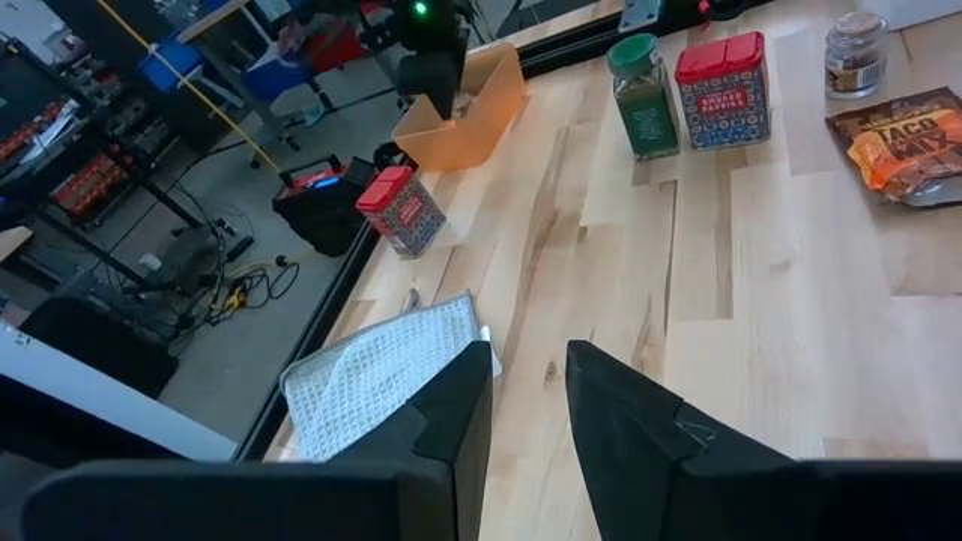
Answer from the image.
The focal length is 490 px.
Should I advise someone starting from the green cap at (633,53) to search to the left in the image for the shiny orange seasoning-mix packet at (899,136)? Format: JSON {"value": "no"}
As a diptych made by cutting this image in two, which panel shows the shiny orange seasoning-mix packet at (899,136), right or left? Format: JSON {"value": "right"}
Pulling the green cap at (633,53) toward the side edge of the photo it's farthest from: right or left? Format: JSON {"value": "left"}
